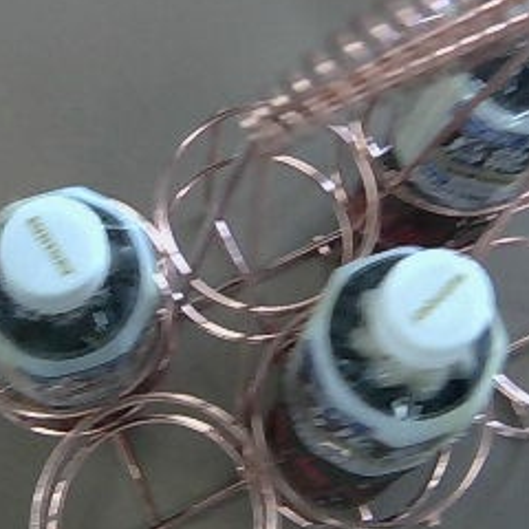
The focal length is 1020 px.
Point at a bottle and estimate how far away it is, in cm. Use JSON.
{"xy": [397, 358], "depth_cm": 29.6}
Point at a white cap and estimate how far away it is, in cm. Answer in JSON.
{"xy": [49, 247], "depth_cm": 31.4}
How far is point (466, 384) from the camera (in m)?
0.302
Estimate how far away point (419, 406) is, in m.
0.303
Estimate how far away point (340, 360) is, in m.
0.311
